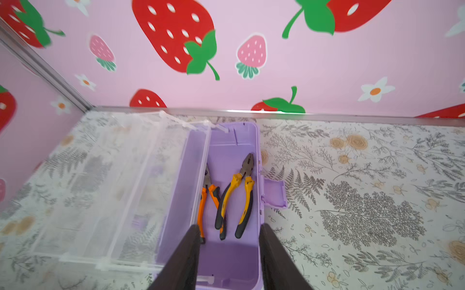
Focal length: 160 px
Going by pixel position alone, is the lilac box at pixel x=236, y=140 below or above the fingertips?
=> above
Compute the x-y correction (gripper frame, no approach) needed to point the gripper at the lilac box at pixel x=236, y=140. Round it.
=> right 2 centimetres; down 9 centimetres
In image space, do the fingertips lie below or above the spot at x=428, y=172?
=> below
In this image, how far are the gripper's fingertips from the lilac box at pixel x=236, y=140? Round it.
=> approx. 30 centimetres
